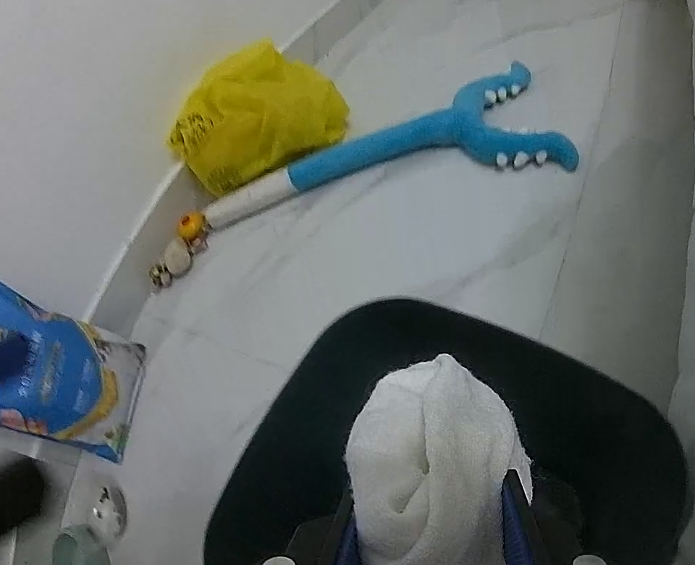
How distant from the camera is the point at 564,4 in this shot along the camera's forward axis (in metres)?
0.877

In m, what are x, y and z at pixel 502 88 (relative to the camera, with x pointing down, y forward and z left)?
(-0.359, 0.710, -0.254)

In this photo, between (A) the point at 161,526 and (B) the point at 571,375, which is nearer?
(B) the point at 571,375

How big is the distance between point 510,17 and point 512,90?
1.218 ft

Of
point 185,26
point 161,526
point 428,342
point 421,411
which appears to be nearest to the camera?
point 421,411

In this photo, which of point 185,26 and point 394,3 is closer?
point 185,26

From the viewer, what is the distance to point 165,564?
1.733ft

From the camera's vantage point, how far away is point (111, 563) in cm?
56.9

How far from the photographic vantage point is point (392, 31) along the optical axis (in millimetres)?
1021

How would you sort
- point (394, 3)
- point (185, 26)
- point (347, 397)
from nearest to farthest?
1. point (347, 397)
2. point (185, 26)
3. point (394, 3)

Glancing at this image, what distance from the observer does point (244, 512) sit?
23.8 cm

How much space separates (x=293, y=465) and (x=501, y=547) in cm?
19.6

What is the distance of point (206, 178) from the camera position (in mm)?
776

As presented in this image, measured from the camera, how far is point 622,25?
76.4 centimetres

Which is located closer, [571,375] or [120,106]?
[571,375]

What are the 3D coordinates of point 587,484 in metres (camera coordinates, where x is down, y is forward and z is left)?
(0.188, 0.347, -0.226)

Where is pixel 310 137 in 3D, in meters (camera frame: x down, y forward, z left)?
(-0.258, 0.761, 0.071)

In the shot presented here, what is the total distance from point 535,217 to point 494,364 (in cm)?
41.0

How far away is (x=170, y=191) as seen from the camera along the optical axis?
810 millimetres

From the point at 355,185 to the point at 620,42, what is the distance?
664mm

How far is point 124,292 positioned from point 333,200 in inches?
16.79

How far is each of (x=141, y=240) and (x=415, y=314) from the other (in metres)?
0.700

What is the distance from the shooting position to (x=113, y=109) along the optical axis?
0.682m
